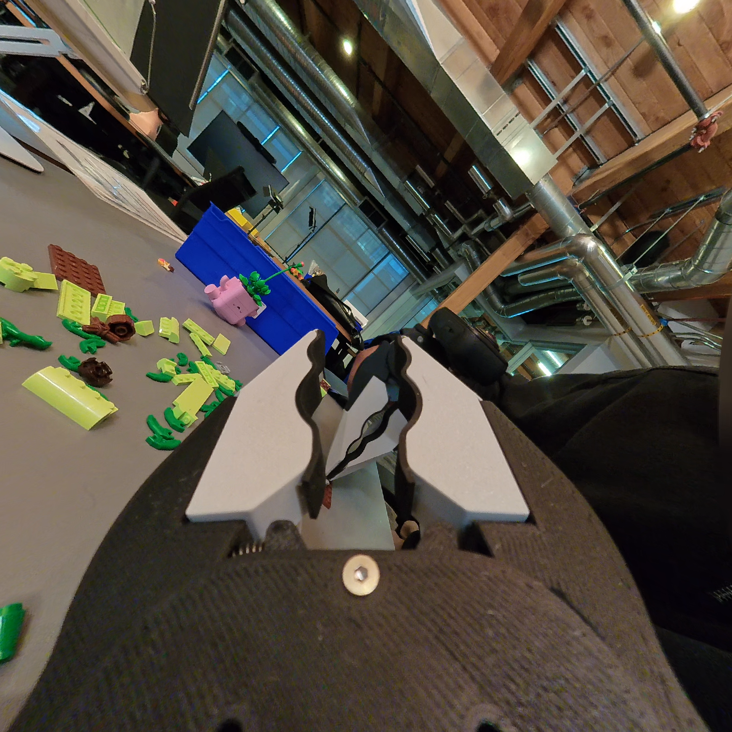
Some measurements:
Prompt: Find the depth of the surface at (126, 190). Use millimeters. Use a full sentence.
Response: From the viewpoint of this photo, the surface at (126, 190) is 569 millimeters away.

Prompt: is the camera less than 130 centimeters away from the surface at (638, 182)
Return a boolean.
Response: false

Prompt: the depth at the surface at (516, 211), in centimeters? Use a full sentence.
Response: The distance between the lens and the surface at (516, 211) is 303.3 centimeters.

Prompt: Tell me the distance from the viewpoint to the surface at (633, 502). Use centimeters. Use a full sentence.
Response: The surface at (633, 502) has a depth from the camera of 25.5 centimeters.

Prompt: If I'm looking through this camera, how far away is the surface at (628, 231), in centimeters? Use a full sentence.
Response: The surface at (628, 231) is at a depth of 299.7 centimeters.

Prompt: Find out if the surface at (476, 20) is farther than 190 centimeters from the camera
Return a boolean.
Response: true

